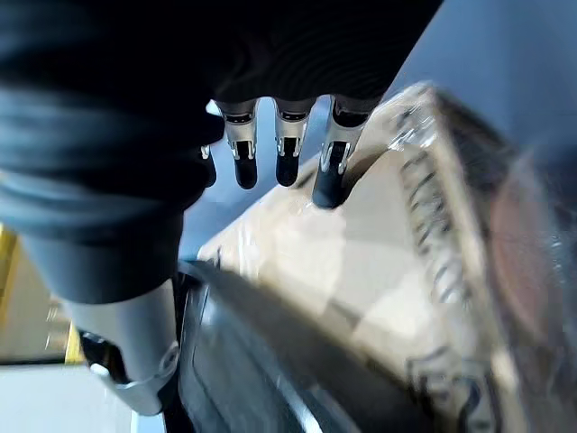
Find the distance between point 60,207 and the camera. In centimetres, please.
around 6.2 centimetres

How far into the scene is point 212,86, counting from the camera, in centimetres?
around 6.5 centimetres

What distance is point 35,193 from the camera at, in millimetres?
around 60 millimetres

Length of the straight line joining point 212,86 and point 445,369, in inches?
around 5.6 inches

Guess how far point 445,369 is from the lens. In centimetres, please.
around 12.5 centimetres

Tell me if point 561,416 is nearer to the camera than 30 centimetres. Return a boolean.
true

